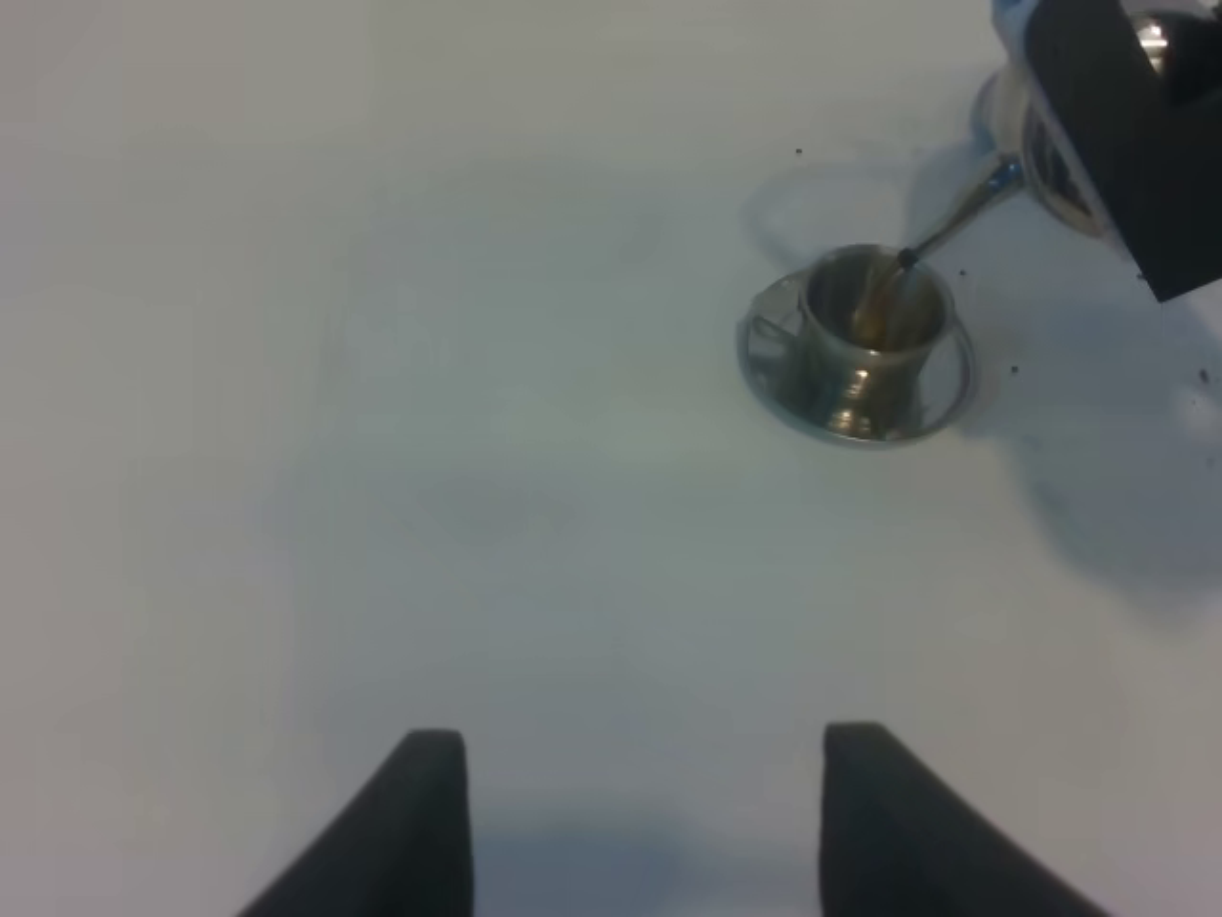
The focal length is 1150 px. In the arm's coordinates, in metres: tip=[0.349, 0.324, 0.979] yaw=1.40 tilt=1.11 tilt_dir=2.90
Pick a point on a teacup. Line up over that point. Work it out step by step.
Teacup: at (873, 321)
Going straight down, the gripper lands: below the picture
Offset right in the picture ≈ 0.100 m
Offset up in the picture ≈ 0.224 m
Picture right, in the arm's axes = (cos(yaw), sin(yaw)) = (cos(1.40), sin(1.40)) = (0.170, 0.985)
Picture up, in the arm's axes = (-sin(yaw), cos(yaw)) = (-0.985, 0.170)
Move = offset right × picture right + offset up × picture up = 0.100 × (0.170, 0.985) + 0.224 × (-0.985, 0.170) = (-0.204, 0.137) m
Target = tip + move = (0.349, 0.324) + (-0.204, 0.137) = (0.145, 0.461) m
Distance to move = √((-0.204)² + 0.137²) = 0.246 m
Already lined up (within 0.02 m)? 0.246 ≥ 0.02, so no
